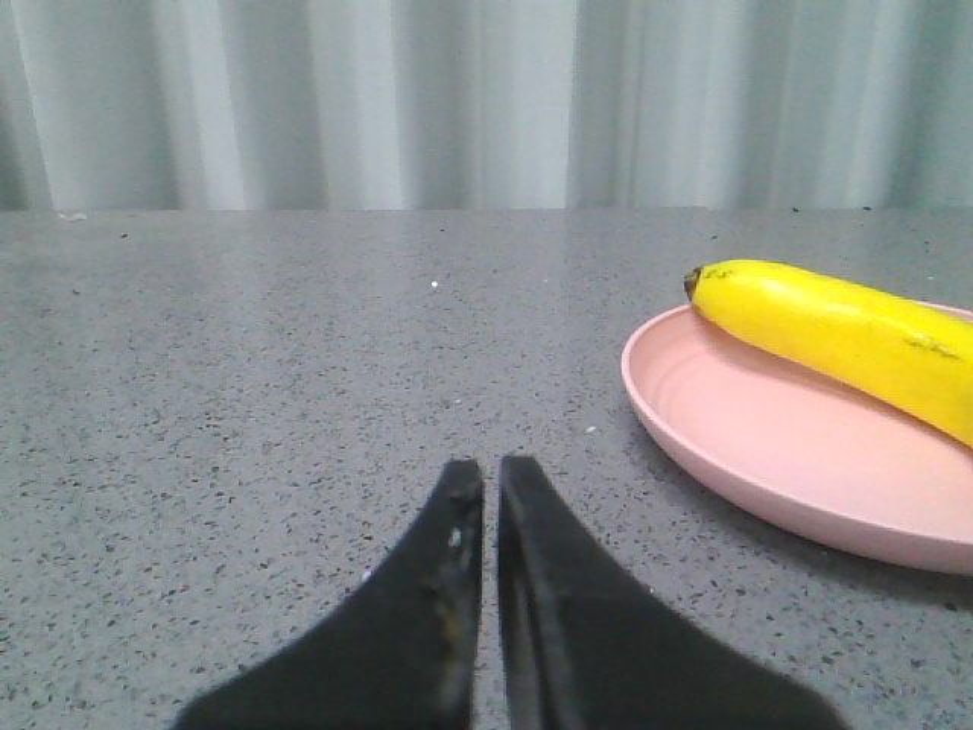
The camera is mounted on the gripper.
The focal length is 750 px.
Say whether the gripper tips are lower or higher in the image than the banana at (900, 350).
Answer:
In the image, the gripper tips appear lower than the banana at (900, 350).
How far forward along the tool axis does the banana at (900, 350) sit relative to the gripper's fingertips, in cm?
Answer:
About 17.7 cm along the axis.
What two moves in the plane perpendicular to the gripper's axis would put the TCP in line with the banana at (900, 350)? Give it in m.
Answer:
Move the gripper 0.166 m to the right and 0.038 m down.
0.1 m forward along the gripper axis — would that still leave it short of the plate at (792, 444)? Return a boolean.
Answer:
true
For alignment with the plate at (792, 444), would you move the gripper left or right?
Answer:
Right, I think.
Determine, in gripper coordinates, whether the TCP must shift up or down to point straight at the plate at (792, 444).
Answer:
In the end effector's frame, pointing straight at the plate at (792, 444) requires the gripper to move down.
